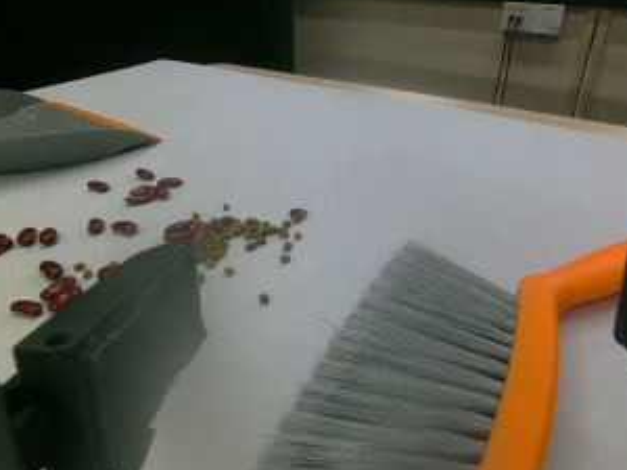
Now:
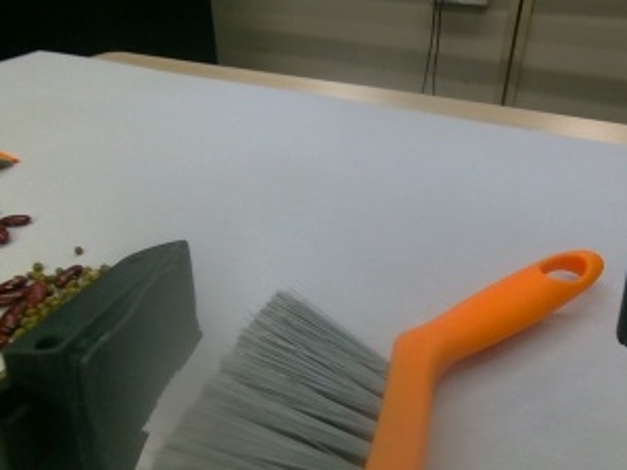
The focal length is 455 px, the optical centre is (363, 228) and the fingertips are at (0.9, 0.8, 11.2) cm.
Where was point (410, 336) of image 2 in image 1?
[533, 279]
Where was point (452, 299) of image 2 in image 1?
[558, 262]
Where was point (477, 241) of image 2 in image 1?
[576, 219]
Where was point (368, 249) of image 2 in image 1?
[476, 220]
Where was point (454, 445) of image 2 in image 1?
[577, 369]
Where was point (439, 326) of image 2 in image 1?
[558, 274]
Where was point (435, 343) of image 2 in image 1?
[556, 286]
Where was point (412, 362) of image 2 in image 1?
[537, 299]
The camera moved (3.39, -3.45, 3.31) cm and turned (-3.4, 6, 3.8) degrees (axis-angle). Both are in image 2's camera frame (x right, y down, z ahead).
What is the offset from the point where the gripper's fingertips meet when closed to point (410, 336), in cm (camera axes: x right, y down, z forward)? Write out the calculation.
Same point in image 1: (533, 279)
Lens distortion: small
Without the rotation = (533, 279) rotated by (3.4, -6, -3.8) degrees = (482, 241)
Disparity in y = 241 − 336 = -95 px
Pixels from centre = 241 − 228 = 13 px
Depth = (focal length × move down − pixels from centre × move ahead) ÷ disparity = (455 × (-3.45) − 13 × 3.31) ÷ (-95) = (-1569.75 − 43.03) ÷ (-95) = -1612.78 ÷ (-95) = 17.0 cm
Right of the camera = (x − centre x) × depth ÷ focal length = (410 − 363) × 17.0 ÷ 455 = 1.8 cm
Down from the camera = (y − centre y) × depth ÷ focal length = (336 − 228) × 17.0 ÷ 455 = 4.0 cm
Offset = (right, down, depth) − fingertips = (1.8, 4.0, 17.0) − (0.9, 0.8, 11.2) = (0.9, 3.2, 5.8) cm
Between the fingers? no
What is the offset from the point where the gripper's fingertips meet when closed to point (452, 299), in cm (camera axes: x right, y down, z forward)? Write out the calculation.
Same point in image 1: (558, 262)
Lens distortion: small
Without the rotation = (558, 262) rotated by (3.4, -6, -3.8) degrees = (504, 223)
Disparity in y = 223 − 299 = -76 px
Pixels from centre = 223 − 228 = -5 px
Depth = (focal length × move down − pixels from centre × move ahead) ÷ disparity = (455 × (-3.45) − (-5) × 3.31) ÷ (-76) = (-1569.75 − (-16.55)) ÷ (-76) = -1553.2 ÷ (-76) = 20.4 cm
Right of the camera = (x − centre x) × depth ÷ focal length = (452 − 363) × 20.4 ÷ 455 = 4.0 cm
Down from the camera = (y − centre y) × depth ÷ focal length = (299 − 228) × 20.4 ÷ 455 = 3.2 cm
Offset = (right, down, depth) − fingertips = (4.0, 3.2, 20.4) − (0.9, 0.8, 11.2) = (3.1, 2.4, 9.2) cm
Between the fingers? no
